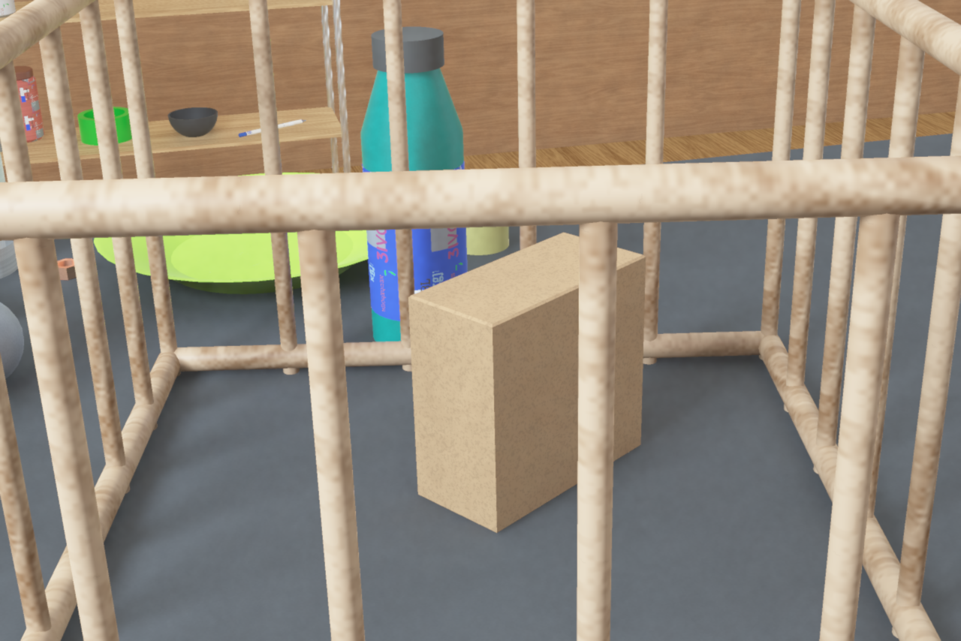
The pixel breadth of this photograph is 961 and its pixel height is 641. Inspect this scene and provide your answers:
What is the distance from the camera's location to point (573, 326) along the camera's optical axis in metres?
0.453

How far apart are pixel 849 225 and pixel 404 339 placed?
0.201 metres

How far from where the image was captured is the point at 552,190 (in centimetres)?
23.5

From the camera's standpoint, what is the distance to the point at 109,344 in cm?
60.4

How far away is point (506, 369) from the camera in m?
0.432

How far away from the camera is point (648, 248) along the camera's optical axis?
1.807 feet

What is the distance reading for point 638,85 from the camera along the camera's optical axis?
13.515 ft

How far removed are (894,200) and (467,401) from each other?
0.225 metres

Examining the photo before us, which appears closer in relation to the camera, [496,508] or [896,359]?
[496,508]

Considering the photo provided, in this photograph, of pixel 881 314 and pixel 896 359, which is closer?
pixel 881 314

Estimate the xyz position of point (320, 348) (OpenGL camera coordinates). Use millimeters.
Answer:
(-30, -5, -248)

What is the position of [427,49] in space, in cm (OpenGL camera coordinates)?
(-2.2, 11.1, -54.3)

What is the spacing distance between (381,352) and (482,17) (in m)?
3.478

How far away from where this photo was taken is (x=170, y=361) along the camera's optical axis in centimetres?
55.9

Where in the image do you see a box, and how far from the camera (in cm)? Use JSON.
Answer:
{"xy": [514, 380], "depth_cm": 43.7}

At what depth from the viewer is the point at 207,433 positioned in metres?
0.524

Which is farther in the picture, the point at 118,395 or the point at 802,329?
the point at 118,395

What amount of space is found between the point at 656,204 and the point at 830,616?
10.0 centimetres
